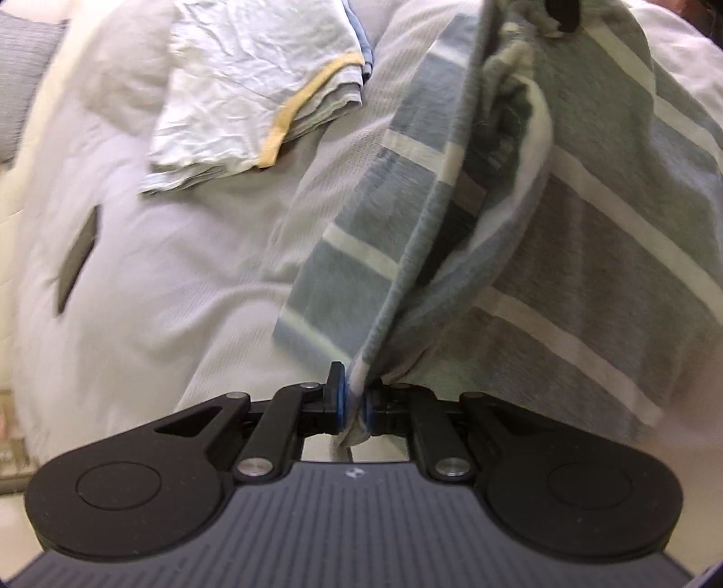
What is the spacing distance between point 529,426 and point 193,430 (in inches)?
3.47

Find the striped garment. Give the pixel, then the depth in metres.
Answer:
[601,217], 0.147 metres

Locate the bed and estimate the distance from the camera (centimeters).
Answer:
[149, 281], 28.5 centimeters

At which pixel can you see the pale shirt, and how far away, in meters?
[235,91], 0.258 meters

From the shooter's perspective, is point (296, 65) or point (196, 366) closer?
point (296, 65)

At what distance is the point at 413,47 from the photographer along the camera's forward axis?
189 millimetres

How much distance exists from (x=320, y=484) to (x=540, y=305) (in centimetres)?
16.0

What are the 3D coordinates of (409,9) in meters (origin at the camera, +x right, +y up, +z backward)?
(0.039, 0.212, -0.189)

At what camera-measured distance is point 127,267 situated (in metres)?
0.29

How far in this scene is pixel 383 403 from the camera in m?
0.10

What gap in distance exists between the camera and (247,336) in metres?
0.27

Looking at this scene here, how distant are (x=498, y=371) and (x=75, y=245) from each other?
493mm

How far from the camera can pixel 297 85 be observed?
231 mm

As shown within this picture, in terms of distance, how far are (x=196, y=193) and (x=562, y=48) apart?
12.76 inches

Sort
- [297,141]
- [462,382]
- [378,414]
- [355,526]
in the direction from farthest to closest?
[297,141], [462,382], [378,414], [355,526]

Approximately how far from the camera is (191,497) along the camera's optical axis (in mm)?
50

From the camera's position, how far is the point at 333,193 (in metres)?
0.23

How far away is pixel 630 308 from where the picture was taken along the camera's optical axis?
143 millimetres

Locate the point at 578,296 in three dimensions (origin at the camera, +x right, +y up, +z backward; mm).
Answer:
(122, -3, -159)

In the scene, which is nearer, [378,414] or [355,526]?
[355,526]
